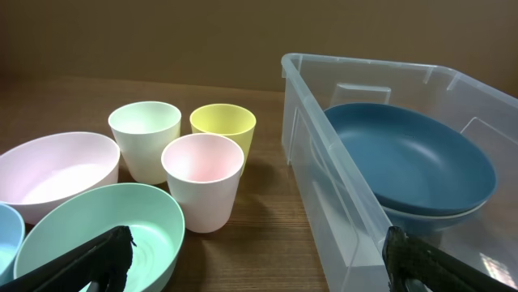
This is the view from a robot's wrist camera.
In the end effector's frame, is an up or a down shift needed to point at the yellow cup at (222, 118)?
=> You'd move down.
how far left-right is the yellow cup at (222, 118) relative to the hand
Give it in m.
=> Around 0.049 m left.
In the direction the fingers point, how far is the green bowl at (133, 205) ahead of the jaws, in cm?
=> I'd say 13.9 cm.
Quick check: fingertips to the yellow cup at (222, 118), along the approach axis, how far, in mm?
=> 253 mm.
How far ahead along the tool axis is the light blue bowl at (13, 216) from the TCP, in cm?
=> I'd say 10.0 cm.
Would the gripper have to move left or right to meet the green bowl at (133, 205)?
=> Going by the photo, left.
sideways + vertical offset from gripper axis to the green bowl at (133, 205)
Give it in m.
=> It's 0.126 m left and 0.097 m down.
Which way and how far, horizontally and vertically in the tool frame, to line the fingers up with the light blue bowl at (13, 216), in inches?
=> It's 8.1 in left and 3.0 in down.
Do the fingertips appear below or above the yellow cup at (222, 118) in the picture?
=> In the picture, the fingertips are below the yellow cup at (222, 118).
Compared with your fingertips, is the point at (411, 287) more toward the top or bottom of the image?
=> The point at (411, 287) is closer to the bottom edge than the fingertips.
